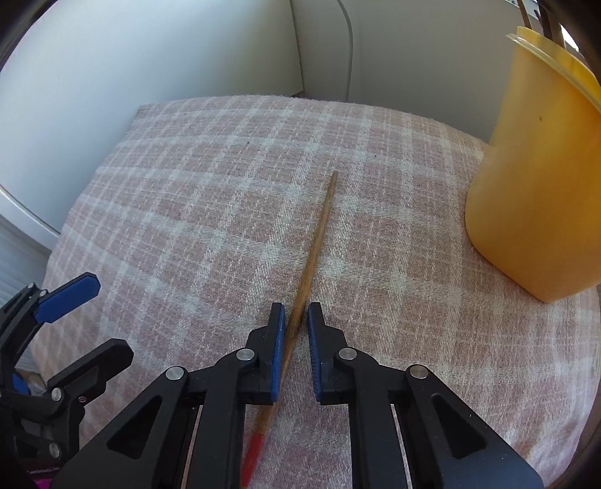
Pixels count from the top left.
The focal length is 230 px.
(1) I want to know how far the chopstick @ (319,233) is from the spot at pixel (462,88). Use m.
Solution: 0.287
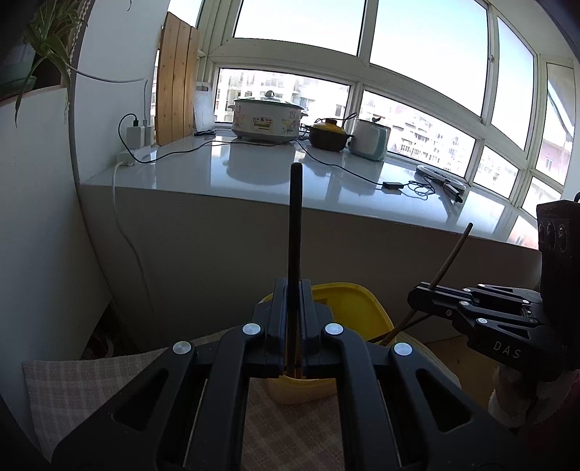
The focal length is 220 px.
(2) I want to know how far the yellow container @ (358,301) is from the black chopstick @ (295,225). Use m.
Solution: 0.211
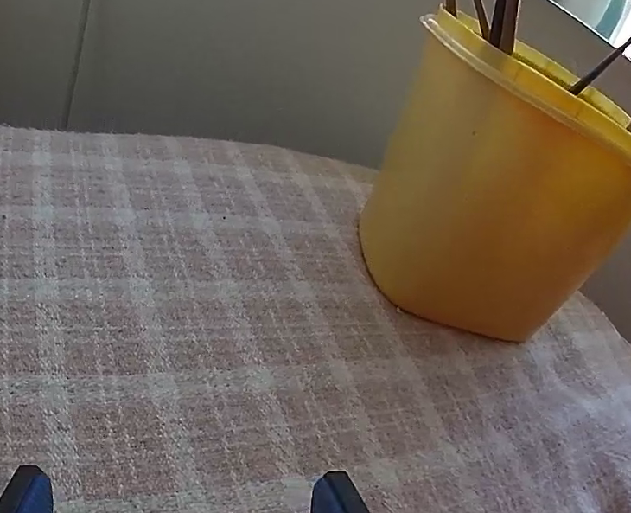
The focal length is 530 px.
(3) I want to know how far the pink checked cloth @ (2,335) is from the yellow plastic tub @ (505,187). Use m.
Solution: 0.214
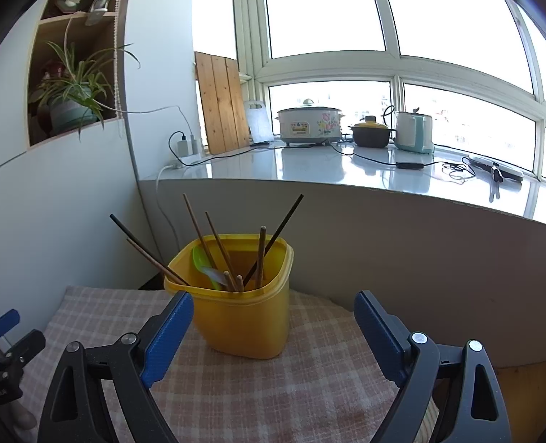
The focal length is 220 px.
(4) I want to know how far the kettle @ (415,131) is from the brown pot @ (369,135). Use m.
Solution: 0.181
